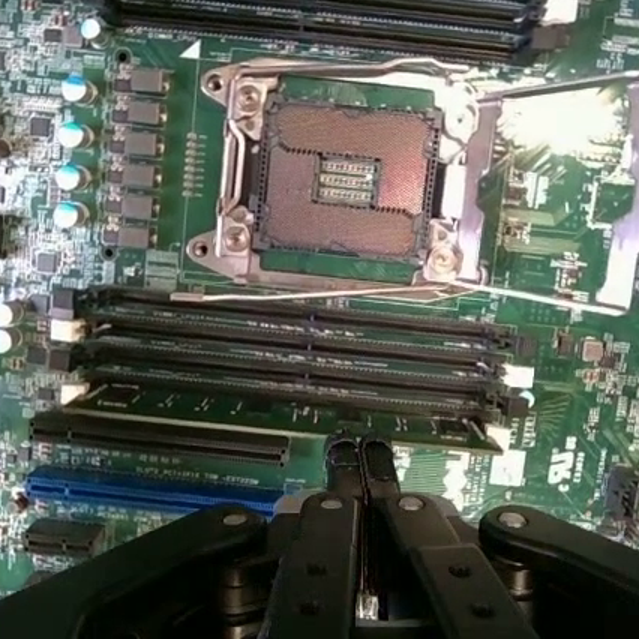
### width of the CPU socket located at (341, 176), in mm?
60

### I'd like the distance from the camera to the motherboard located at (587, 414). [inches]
8

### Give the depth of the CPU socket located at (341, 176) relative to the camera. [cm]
20

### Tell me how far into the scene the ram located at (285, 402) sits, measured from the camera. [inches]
8

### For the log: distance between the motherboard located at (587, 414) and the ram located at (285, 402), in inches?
4

